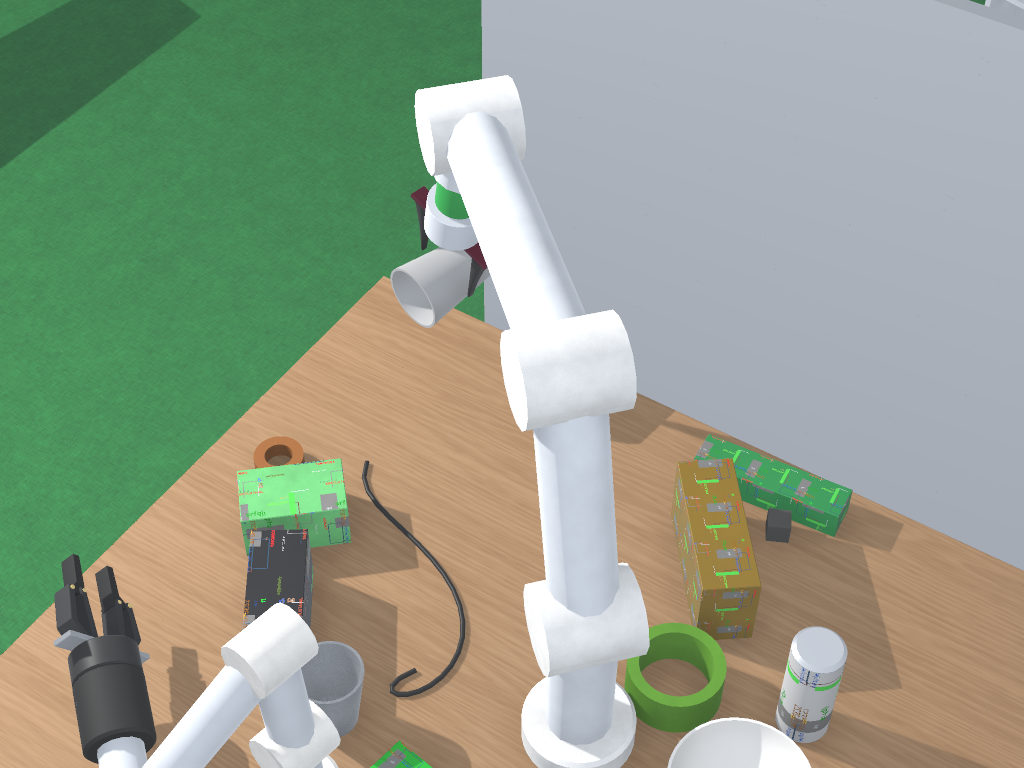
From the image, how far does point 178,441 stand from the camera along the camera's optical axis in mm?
3113

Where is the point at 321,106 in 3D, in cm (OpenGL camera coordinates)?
(-43.3, 63.1, -379.9)

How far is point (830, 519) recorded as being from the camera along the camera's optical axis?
71.98 inches

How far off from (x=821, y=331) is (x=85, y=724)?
1035mm

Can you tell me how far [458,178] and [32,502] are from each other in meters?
1.676

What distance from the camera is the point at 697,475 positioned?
1786 millimetres

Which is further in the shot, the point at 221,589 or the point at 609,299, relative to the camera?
the point at 609,299

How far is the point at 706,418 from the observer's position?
7.700 ft

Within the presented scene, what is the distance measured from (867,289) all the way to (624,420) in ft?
1.127

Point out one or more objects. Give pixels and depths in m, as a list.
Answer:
- cup [336, 682]: 1.687 m

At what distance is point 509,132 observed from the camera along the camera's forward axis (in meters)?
1.655

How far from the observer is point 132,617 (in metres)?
1.694

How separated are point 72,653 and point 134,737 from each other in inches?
4.32

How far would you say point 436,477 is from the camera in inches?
74.85

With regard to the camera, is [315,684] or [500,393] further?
[500,393]

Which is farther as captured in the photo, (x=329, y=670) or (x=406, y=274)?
(x=406, y=274)

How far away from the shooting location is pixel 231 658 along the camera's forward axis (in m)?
1.439

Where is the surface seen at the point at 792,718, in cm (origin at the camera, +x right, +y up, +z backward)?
(27.6, -32.9, -164.3)
